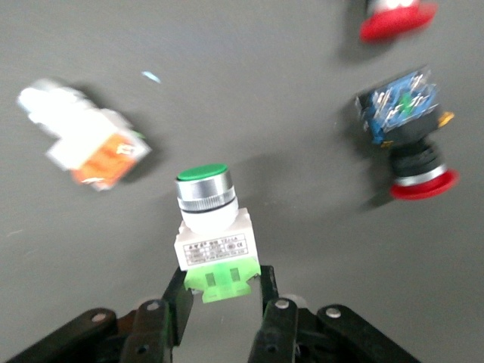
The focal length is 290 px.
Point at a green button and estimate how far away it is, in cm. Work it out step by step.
Position in the image: (209, 170)
Edge pixels: (178, 178), (227, 166)
Span in the image = sqrt((227 - 178)^2 + (178 - 166)^2) = 50 px
True span: about 2.4 cm
Distance = focal length * true span / span in the image = 290 * 2.4 / 50 = 13.9 cm
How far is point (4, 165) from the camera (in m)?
0.192
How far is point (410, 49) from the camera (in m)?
0.189
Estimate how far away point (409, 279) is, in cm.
23.4
